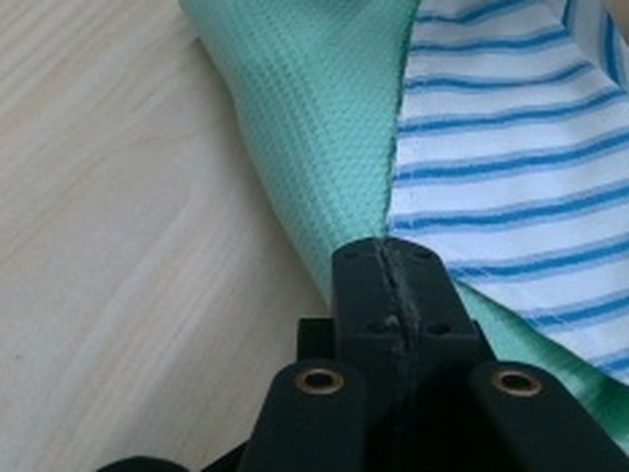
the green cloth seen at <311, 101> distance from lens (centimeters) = 15.1
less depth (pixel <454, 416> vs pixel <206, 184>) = pixel <454, 416>
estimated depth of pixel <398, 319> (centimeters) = 8.2
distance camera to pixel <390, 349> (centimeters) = 7.8
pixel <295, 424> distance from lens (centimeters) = 6.3
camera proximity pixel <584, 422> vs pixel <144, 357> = pixel <584, 422>
